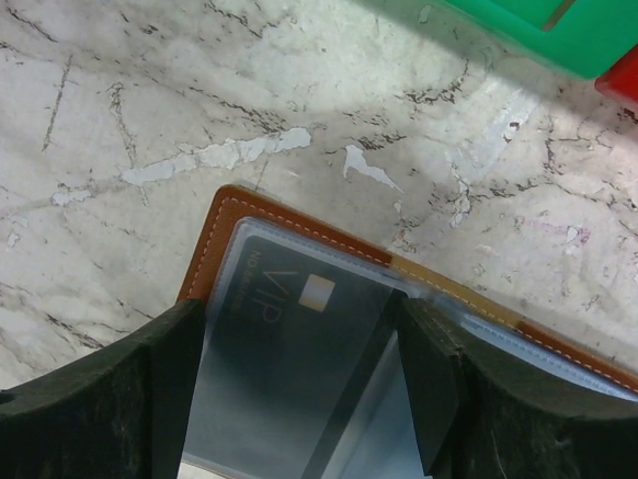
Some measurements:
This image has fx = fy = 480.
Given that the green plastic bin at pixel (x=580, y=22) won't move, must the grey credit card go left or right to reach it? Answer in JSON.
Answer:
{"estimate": "right"}
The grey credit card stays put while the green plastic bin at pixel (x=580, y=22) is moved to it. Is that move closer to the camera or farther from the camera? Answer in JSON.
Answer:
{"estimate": "farther"}
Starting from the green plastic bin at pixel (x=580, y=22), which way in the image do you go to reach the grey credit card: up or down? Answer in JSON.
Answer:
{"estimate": "down"}
